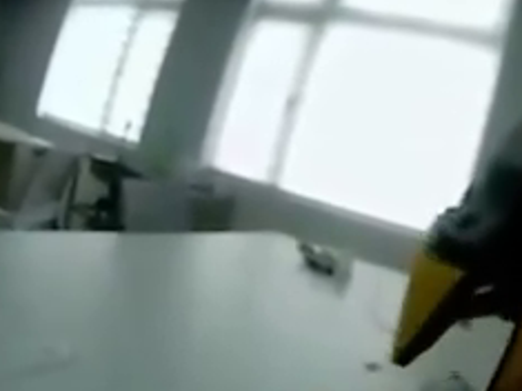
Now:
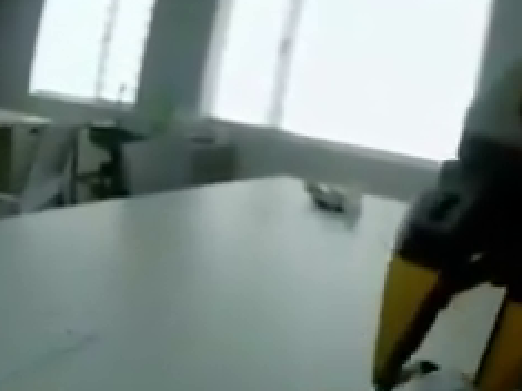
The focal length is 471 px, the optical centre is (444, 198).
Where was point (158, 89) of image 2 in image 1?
[163, 132]
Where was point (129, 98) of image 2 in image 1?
[134, 137]
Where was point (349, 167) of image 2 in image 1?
[344, 231]
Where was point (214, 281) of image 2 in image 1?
[199, 323]
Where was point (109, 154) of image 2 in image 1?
[108, 188]
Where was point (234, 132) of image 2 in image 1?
[234, 184]
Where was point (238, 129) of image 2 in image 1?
[238, 182]
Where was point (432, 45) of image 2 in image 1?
[435, 116]
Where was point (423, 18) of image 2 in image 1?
[428, 89]
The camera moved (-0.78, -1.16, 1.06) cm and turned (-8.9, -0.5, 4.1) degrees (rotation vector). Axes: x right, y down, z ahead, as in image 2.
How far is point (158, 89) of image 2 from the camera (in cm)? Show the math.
In image 1: (163, 132)
Lens distortion: too large to triangulate
Depth by eye ≈ 265.9 cm
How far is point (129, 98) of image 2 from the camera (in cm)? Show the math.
In image 1: (134, 137)
Lens distortion: too large to triangulate
Depth by eye ≈ 270.8 cm
